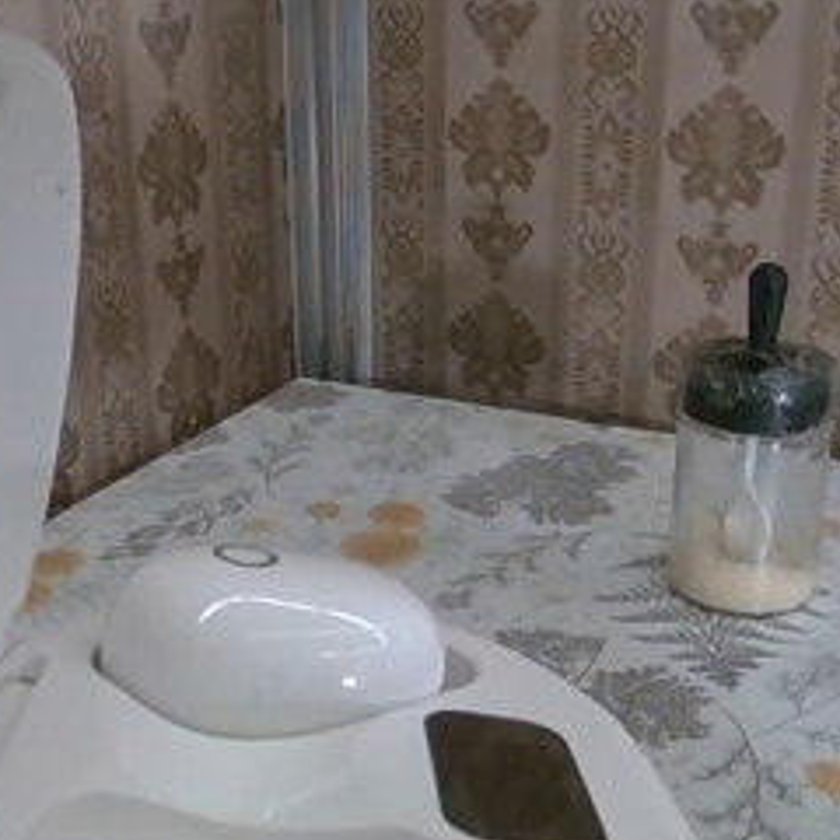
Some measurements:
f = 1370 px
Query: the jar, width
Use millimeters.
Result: About 62 mm
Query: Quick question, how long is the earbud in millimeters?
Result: About 20 mm
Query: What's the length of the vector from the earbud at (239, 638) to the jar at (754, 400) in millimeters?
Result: About 523 mm
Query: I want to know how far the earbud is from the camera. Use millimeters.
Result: About 78 mm
